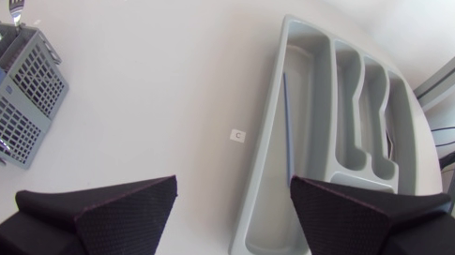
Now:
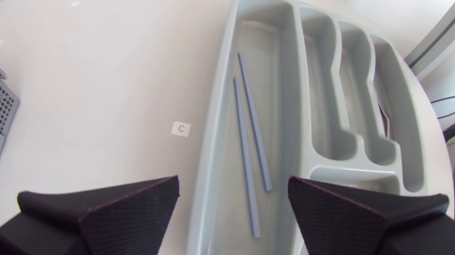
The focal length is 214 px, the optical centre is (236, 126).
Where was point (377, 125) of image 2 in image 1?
[383, 147]
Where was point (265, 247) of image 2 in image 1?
[290, 231]
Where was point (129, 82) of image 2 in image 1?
[189, 84]
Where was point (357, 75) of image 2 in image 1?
[372, 104]
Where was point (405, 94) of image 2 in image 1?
[409, 124]
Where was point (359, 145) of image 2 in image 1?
[368, 161]
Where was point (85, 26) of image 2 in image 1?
[140, 21]
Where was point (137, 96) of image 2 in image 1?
[197, 97]
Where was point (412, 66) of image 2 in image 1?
[419, 97]
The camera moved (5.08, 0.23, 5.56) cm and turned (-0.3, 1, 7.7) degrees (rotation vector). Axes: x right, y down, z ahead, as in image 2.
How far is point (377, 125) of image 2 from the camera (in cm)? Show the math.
In image 1: (383, 147)
Lens distortion: too large to triangulate
Estimated depth ~ 23.7 cm
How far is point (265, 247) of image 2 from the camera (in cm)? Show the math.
In image 1: (290, 231)
Lens distortion: too large to triangulate
Estimated depth ~ 17.6 cm
